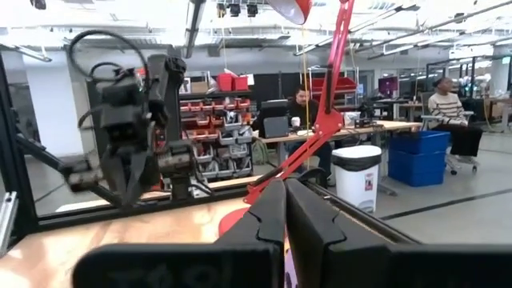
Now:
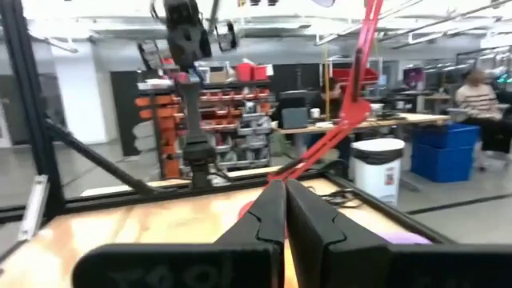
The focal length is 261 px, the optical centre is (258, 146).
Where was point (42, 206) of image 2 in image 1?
[11, 224]
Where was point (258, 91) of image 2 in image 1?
[239, 101]
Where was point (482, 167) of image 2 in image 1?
[453, 171]
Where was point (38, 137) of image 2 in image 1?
[7, 152]
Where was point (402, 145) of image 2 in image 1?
[379, 151]
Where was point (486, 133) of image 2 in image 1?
[455, 138]
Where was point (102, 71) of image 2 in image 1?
[77, 80]
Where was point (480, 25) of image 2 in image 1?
[446, 37]
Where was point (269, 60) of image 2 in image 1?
[250, 70]
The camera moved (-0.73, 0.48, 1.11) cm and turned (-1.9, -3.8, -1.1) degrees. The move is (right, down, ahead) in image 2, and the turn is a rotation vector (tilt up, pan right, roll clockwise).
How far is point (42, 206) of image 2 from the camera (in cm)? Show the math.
Match in image 1: (11, 224)
Lens distortion: small
Corrected for the turn = (11, 224) rotated by (1.9, 3.8, 1.1) degrees = (43, 206)
Disparity in x = 43 - 42 = 1 px, too small to triangulate
Depth by eye ~ 58.4 cm
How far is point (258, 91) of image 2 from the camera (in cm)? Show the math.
Match in image 1: (239, 101)
Lens distortion: small
Corrected for the turn = (239, 101) rotated by (1.9, 3.8, 1.1) degrees = (257, 92)
Disparity in x = 257 - 258 = -1 px, too small to triangulate
Depth by eye ~ 222.2 cm
